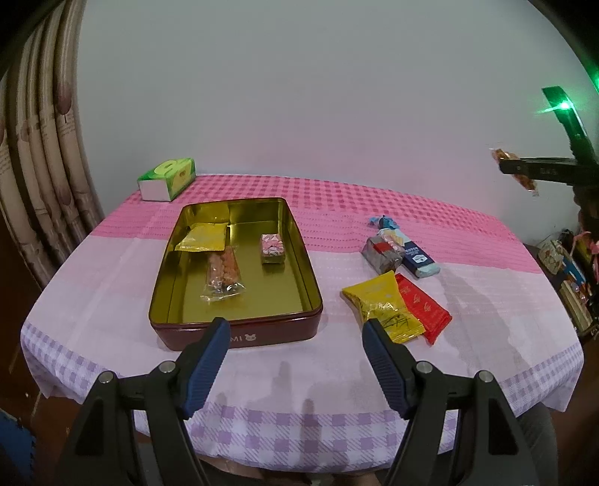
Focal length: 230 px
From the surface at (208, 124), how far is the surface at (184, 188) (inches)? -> The direct distance between the surface at (208, 124) and the surface at (184, 188) works out to 7.2 in.
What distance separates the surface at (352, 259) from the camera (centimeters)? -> The surface at (352, 259) lies at roughly 34.9 cm from the camera.
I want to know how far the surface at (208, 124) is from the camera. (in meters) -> Along the camera's viewing axis, the surface at (208, 124) is 0.498 m out.
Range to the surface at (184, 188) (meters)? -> The depth of the surface at (184, 188) is 0.507 m.
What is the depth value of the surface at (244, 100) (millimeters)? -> Measured from the camera, the surface at (244, 100) is 460 mm away.
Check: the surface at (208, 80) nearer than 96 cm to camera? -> Yes.
